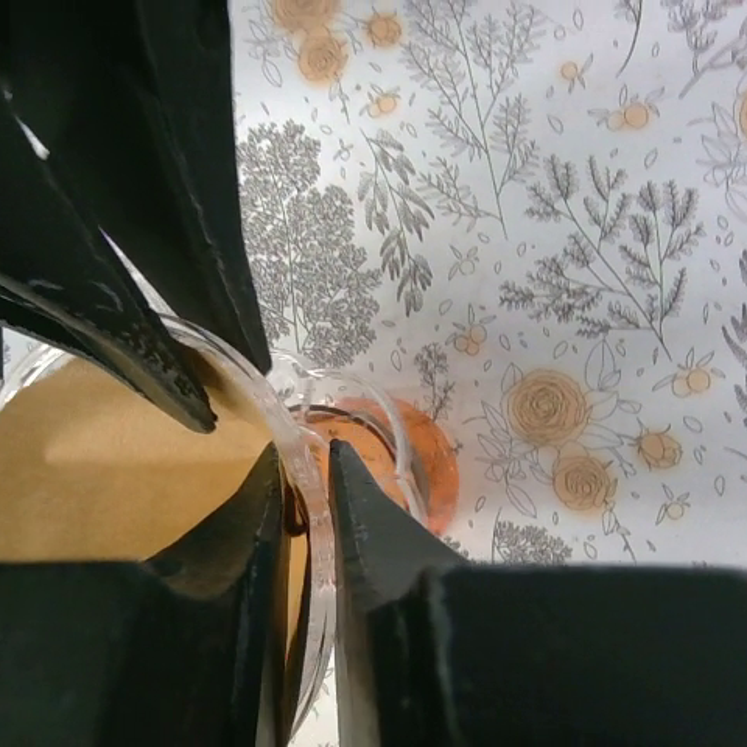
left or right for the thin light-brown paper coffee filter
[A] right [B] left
[B] left
